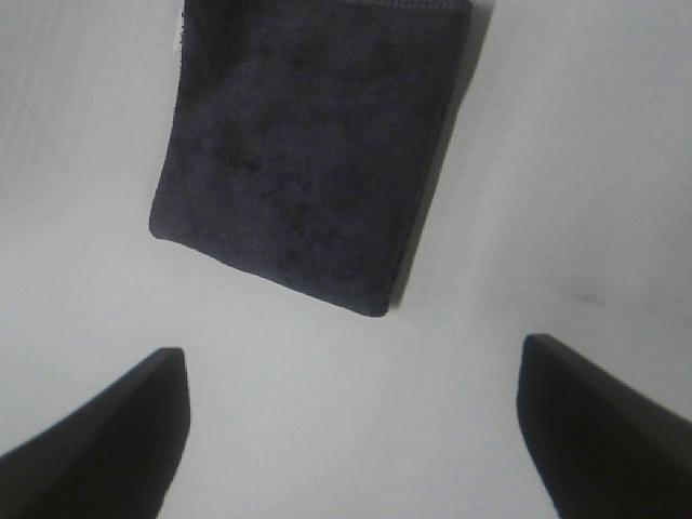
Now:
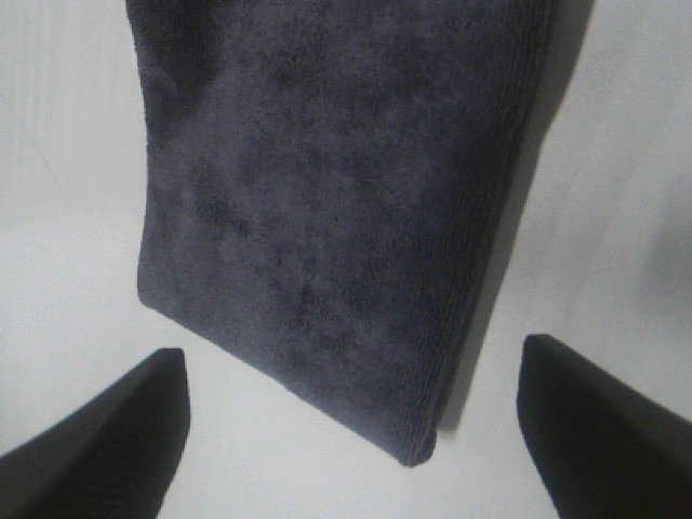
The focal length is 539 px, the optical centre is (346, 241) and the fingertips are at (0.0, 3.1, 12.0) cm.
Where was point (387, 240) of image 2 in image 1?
[365, 165]
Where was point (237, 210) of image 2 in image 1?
[249, 153]
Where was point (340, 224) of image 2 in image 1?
[331, 158]
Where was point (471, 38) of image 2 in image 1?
[424, 43]
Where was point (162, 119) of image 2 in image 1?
[193, 88]
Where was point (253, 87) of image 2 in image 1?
[274, 67]
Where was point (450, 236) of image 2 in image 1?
[407, 159]
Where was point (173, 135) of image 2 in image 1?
[200, 100]
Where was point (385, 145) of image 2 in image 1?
[366, 105]
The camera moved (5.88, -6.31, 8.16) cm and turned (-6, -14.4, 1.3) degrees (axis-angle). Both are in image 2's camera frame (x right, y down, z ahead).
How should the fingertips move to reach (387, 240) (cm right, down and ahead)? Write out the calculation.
In image 1: (365, 165)
Lens distortion: small
With the camera's turn undone = (365, 165) rotated by (6, 14.4, -1.3) degrees = (504, 100)
Disparity in y = 100 − 240 = -140 px
Pixels from centre = 100 − 241 = -141 px
Depth = (focal length × move down − pixels from centre × move ahead) ÷ disparity = (539 × (-6.31) − (-141) × 8.16) ÷ (-140) = (-3401.09 − (-1150.56)) ÷ (-140) = -2250.53 ÷ (-140) = 16.1 cm
Right of the camera = (x − centre x) × depth ÷ focal length = (387 − 346) × 16.1 ÷ 539 = 1.2 cm
Down from the camera = (y − centre y) × depth ÷ focal length = (240 − 241) × 16.1 ÷ 539 = 0.0 cm
From the fingertips = (right, down, depth) − fingertips = (1.2, 0.0, 16.1) − (0.0, 3.1, 12.0) = (1.2, -3.1, 4.1) cm
Is that point where the fingertips would close? no
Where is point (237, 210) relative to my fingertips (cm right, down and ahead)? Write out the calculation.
In image 1: (249, 153)
Lens distortion: small
With the camera's turn undone = (249, 153) rotated by (6, 14.4, -1.3) degrees = (382, 96)
Disparity in x = 382 − 237 = 145 px
Pixels from centre = 382 − 346 = 36 px
Depth = (focal length × move right − pixels from centre × move ahead) ÷ disparity = (539 × 5.88 − 36 × 8.16) ÷ 145 = (3169.32 − 293.76) ÷ 145 = 2875.56 ÷ 145 = 19.8 cm
Right of the camera = (x − centre x) × depth ÷ focal length = (237 − 346) × 19.8 ÷ 539 = -4.0 cm
Down from the camera = (y − centre y) × depth ÷ focal length = (210 − 241) × 19.8 ÷ 539 = -1.1 cm
From the fingertips = (right, down, depth) − fingertips = (-4.0, -1.1, 19.8) − (0.0, 3.1, 12.0) = (-4.0, -4.2, 7.8) cm
Is that point where the fingertips would close? no
